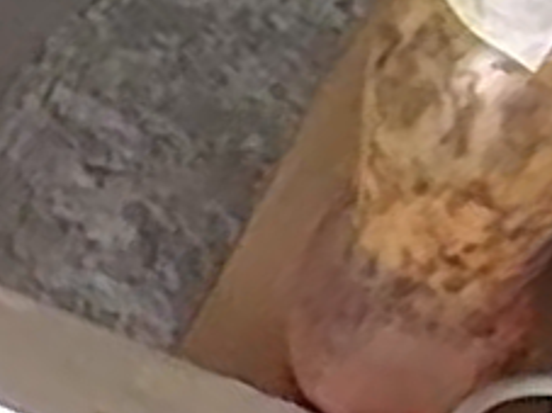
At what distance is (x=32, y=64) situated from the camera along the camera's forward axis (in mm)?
1595

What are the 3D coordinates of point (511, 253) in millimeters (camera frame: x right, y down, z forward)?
(53, 11, 369)

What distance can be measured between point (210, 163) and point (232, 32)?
20.6 centimetres

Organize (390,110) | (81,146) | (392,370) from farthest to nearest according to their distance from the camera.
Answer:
1. (81,146)
2. (392,370)
3. (390,110)

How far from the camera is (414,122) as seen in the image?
34.6cm

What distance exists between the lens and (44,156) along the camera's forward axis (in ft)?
4.94

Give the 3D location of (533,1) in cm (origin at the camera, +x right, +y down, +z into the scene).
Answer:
(5.0, -4.0, 32.3)

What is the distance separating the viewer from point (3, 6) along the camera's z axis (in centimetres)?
167.4

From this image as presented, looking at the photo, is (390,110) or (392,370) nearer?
(390,110)

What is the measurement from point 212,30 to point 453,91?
4.425 ft

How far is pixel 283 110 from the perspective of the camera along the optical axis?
158.1 cm

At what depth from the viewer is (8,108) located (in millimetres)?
1535

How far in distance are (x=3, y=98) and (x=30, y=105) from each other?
0.106ft

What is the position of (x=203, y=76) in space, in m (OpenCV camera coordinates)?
(-0.076, -0.135, 1.649)

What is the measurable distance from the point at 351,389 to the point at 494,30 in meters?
0.12

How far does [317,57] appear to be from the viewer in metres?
1.69

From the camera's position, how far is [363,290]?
0.40m

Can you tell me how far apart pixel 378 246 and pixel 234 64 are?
126.9cm

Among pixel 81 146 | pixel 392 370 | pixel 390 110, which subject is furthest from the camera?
pixel 81 146

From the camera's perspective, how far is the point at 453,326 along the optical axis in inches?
15.51

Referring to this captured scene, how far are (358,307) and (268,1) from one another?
1.31m

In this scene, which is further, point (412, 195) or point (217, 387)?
point (217, 387)
